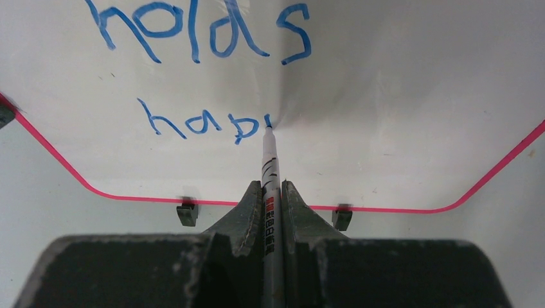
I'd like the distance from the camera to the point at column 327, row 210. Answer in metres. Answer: Roughly 0.283 m
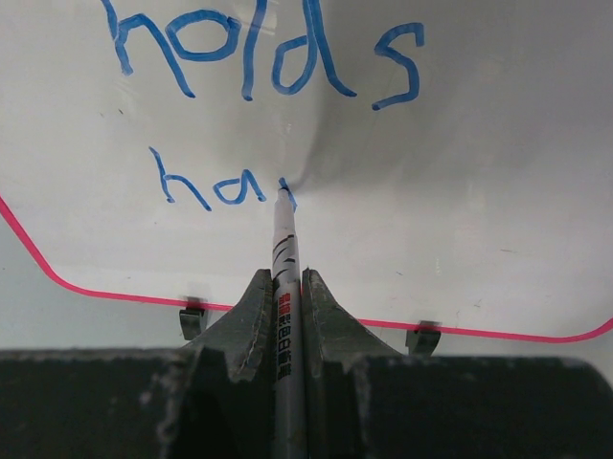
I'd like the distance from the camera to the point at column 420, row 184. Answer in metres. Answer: Roughly 0.178 m
